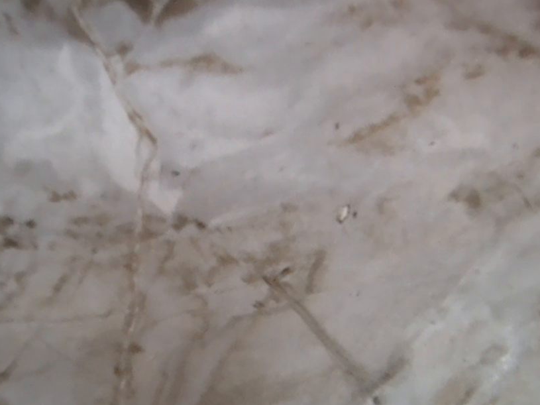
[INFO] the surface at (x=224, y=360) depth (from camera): 0.087 m
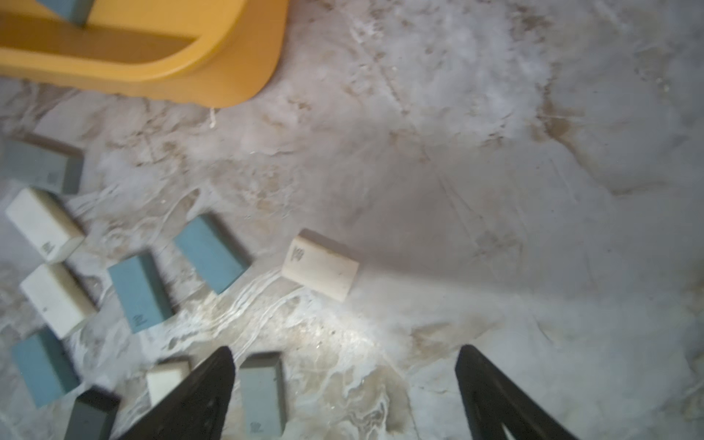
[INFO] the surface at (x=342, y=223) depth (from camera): 0.159 m
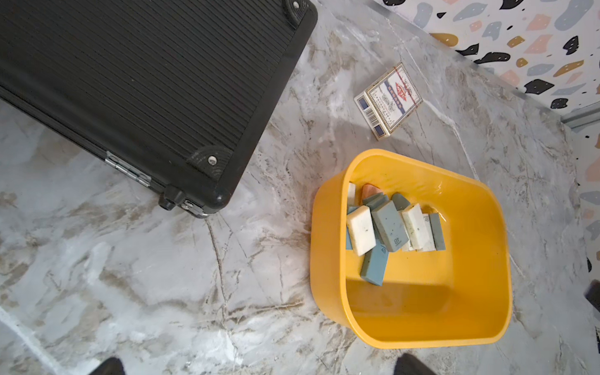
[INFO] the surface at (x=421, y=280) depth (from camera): 0.361 m
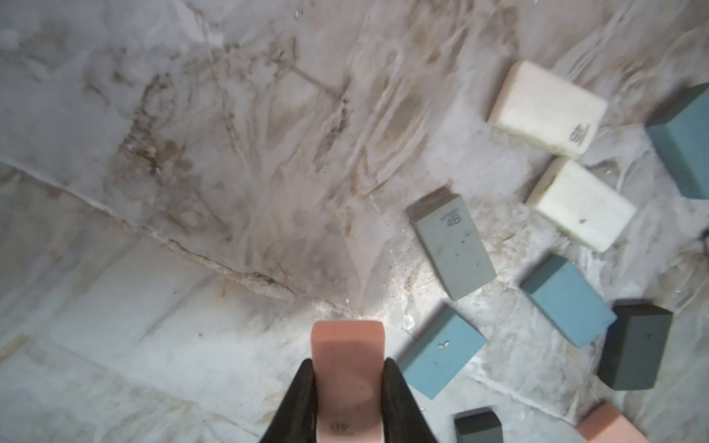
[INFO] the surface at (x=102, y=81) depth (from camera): 0.108 m
